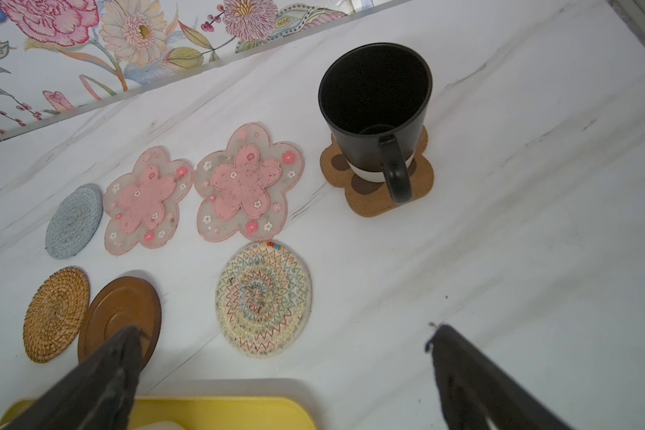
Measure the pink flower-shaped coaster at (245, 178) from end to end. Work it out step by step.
Real span: about 14.2 cm
Endpoints: (225, 238), (263, 128)
Apparent span = sqrt((263 - 225)^2 + (238 - 128)^2) = 116 px
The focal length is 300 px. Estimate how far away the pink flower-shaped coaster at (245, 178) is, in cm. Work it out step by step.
Distance = focal length * real span / apparent span = 300 * 14.2 / 116 = 36.7 cm
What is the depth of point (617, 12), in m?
0.307
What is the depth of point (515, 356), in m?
0.222
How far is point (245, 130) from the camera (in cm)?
40.7
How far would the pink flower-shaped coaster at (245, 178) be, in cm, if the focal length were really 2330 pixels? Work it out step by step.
Distance = focal length * real span / apparent span = 2330 * 14.2 / 116 = 285.2 cm
